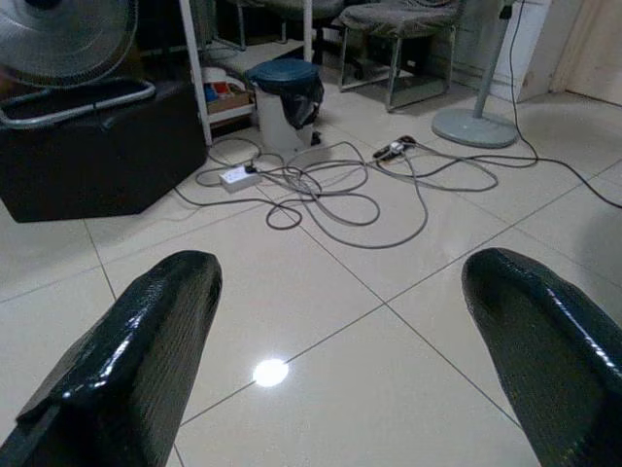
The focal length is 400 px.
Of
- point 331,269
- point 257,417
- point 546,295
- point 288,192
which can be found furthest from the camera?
point 288,192

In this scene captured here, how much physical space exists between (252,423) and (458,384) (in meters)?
0.426

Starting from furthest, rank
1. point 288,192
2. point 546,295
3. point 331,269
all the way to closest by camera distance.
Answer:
point 288,192 > point 331,269 > point 546,295

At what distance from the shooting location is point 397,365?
2.835ft

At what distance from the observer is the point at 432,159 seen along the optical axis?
1.554m

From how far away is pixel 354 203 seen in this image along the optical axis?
132.4 cm

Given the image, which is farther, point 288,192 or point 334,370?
point 288,192

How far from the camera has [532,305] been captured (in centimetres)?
7.5

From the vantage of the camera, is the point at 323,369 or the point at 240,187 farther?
the point at 240,187

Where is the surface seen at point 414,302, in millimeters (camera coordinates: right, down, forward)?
(248, 170, 995)

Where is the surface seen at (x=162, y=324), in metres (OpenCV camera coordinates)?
(-0.026, 0.016, 0.068)

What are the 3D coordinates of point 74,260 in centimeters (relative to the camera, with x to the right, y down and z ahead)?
(-67.2, 7.4, 111.2)

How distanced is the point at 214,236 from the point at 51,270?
44.1cm

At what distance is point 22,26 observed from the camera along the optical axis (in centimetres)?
95.6

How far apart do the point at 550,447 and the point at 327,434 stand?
0.760 metres

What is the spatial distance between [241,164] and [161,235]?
0.461 metres

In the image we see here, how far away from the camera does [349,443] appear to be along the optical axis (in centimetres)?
74.0

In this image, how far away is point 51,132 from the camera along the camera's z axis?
1069 millimetres

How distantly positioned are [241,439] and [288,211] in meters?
0.711

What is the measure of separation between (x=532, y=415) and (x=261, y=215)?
3.986 feet

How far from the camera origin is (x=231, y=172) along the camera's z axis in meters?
1.405

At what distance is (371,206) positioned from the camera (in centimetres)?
130.8

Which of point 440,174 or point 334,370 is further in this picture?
point 440,174
